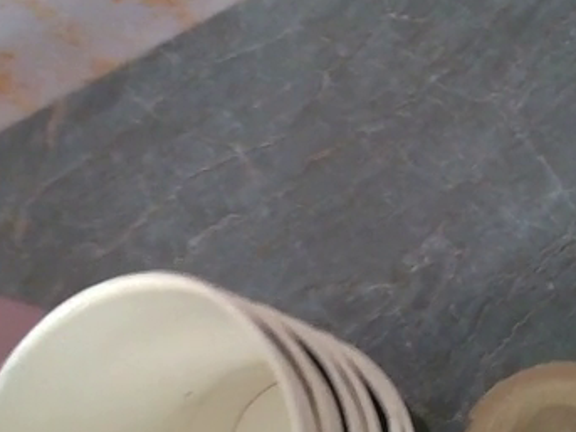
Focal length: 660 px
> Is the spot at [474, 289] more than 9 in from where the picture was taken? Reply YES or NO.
YES
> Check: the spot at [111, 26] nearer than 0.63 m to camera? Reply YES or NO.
YES
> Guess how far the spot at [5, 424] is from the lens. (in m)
0.165 m
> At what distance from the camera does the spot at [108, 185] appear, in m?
0.435 m
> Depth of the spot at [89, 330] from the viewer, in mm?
176 mm
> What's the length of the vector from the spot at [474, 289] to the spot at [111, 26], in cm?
30.2 cm
